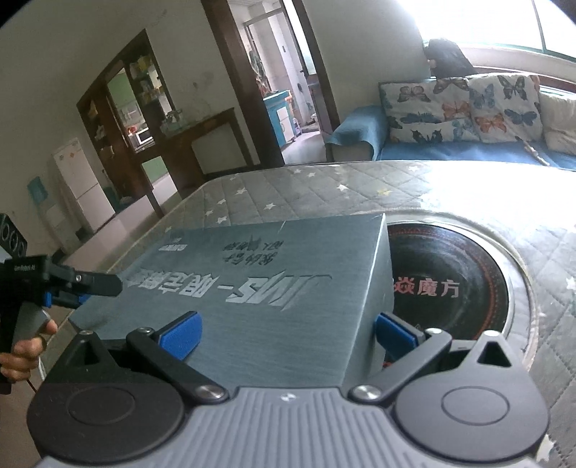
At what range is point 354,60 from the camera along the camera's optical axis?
156.5 centimetres

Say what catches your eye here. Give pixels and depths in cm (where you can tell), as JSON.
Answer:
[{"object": "blue sofa", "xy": [461, 151], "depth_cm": 118.2}, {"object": "round black glass cooktop", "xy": [450, 284]}, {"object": "dark wooden doorway", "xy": [244, 82], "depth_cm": 203.5}, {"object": "white refrigerator", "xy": [83, 187], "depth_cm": 292.4}]

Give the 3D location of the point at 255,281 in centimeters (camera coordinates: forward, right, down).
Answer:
(16.4, -2.0, 2.0)

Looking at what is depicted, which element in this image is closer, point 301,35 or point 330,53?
point 330,53

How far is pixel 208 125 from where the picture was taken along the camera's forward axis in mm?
1963

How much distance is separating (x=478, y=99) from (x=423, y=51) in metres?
0.533

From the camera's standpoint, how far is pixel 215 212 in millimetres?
561

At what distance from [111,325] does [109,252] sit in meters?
2.840

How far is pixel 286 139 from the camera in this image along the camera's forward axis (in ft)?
10.706

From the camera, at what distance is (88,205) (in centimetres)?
302.6

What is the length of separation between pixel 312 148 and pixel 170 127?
1.618m

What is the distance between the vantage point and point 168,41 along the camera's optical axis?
1.851 m

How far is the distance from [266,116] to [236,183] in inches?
78.94

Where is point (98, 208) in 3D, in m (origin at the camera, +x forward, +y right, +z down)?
(3.183, -2.773, -0.604)

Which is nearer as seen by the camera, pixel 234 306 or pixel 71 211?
pixel 234 306

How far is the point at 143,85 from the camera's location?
2408mm

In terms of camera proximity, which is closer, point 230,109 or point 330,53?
point 330,53

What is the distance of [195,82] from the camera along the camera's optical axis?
6.890 ft
